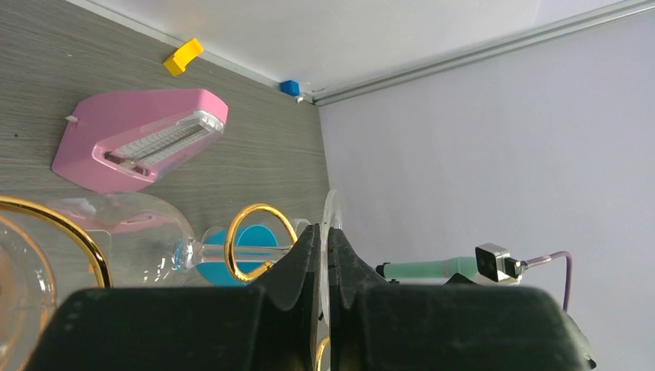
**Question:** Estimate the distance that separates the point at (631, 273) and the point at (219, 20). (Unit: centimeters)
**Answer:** Looks like 98.0 centimeters.

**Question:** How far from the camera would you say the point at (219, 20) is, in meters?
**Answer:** About 0.552 meters from the camera.

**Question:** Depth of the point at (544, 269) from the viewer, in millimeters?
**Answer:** Close to 793 millimeters.

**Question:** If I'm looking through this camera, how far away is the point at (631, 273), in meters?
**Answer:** The camera is 0.723 meters from the point at (631, 273).

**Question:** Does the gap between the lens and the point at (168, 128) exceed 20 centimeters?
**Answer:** Yes

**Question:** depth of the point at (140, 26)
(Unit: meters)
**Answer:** Around 0.512 meters.

